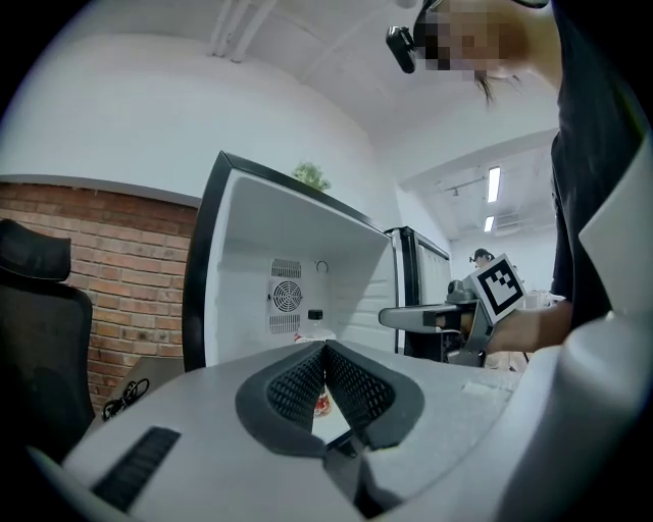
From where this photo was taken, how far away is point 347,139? 1270 millimeters
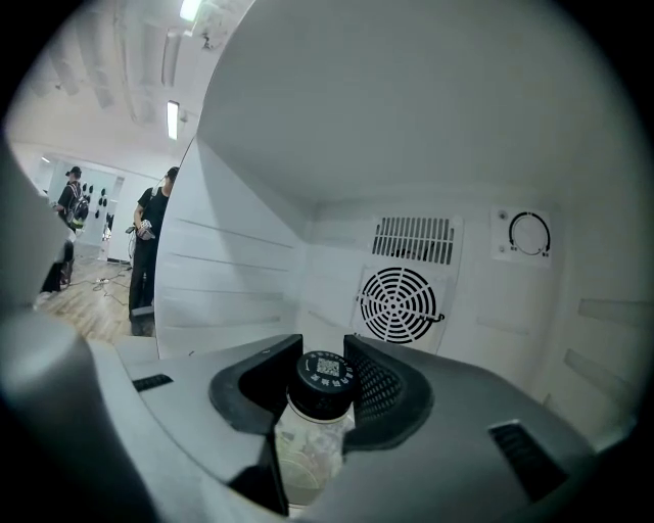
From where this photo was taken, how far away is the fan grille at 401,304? 146 millimeters
